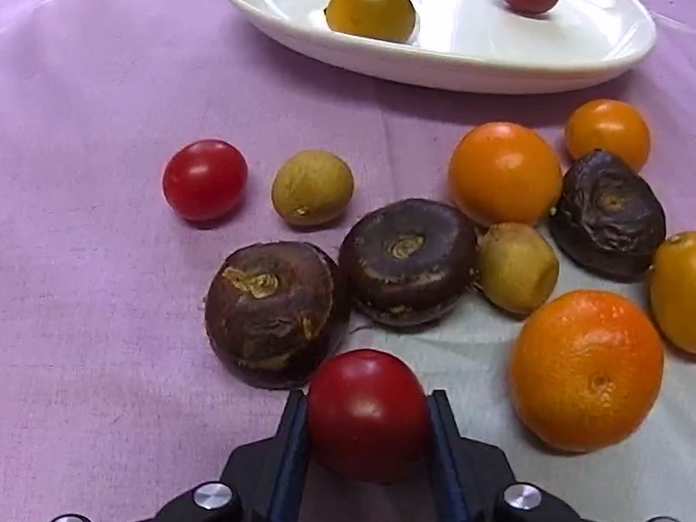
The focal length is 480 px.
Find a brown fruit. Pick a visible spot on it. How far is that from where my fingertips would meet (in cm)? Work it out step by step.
Where the fingertips would meet: pixel (364, 414), depth ~ 13.1 cm
Brown fruit: pixel (272, 311), depth ~ 12.4 cm
Forward = object depth - fingertip depth = 12.4 - 13.1 = -0.7 cm
Right of the fingertips ~ -2.4 cm
Down from the fingertips ~ -2.9 cm
Straight-line distance = sqrt(forward**2 + right**2 + down**2) = sqrt((-0.7)**2 + (-2.4)**2 + (-2.9)**2) = 3.8 cm
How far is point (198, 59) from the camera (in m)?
0.227
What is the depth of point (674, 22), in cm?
28.7
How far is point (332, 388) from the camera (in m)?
0.108
